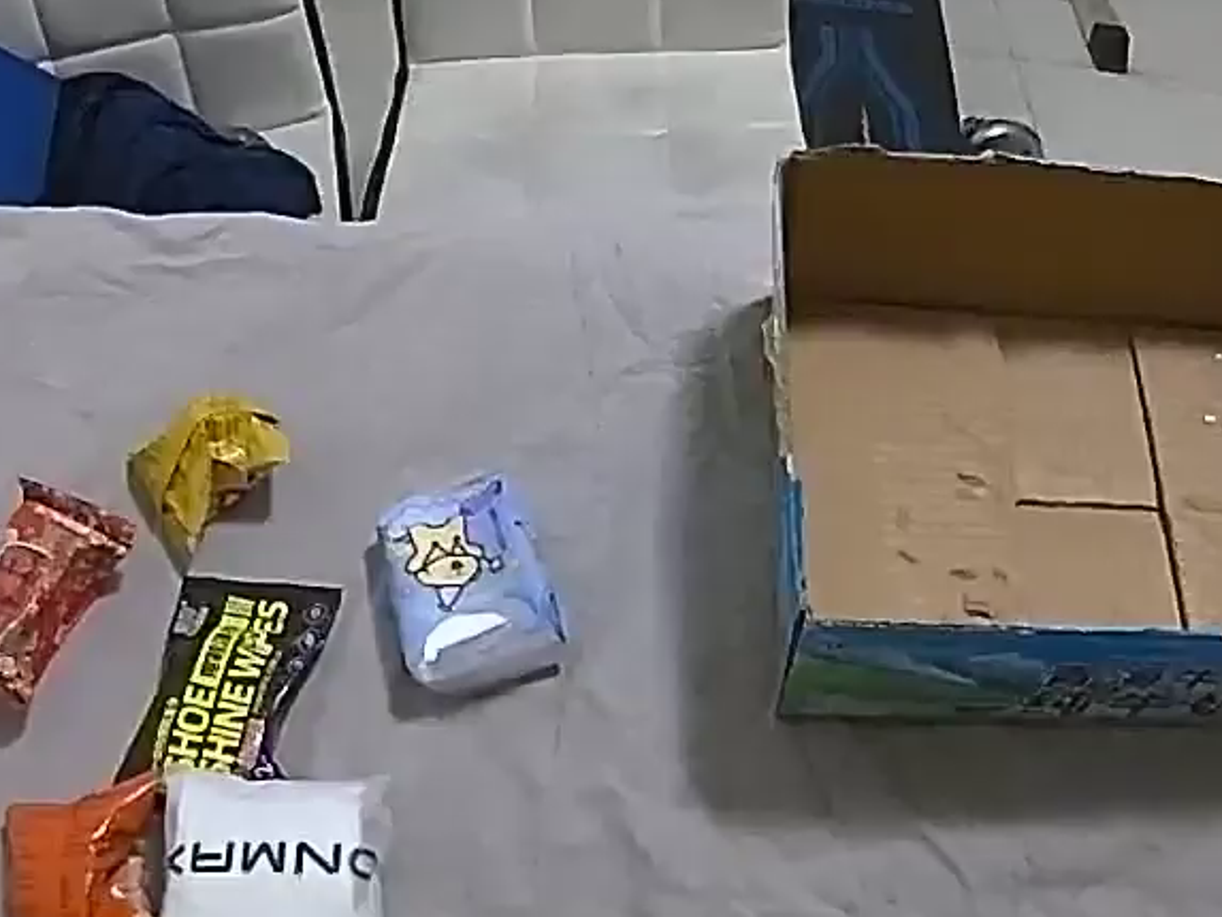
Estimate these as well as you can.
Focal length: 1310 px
(1) If this shot were displayed mirrored, like a selfie preview, is the orange pack seen at (82, 879) on the right or left of the light blue tissue pack seen at (465, 587)?
Solution: right
(2) Imagine a barrier running down the left edge of the frame. Which would be nearer to it sideways, the red pack seen at (28, 587) or the white pack seen at (280, 901)?
Solution: the red pack
(3) If a tracker's offset is estimated x minus true x (rightward positive), and it put the estimate on the black wipes pack seen at (231, 677) when the truth was the light blue tissue pack seen at (465, 587), is the offset negative or positive?
Solution: negative
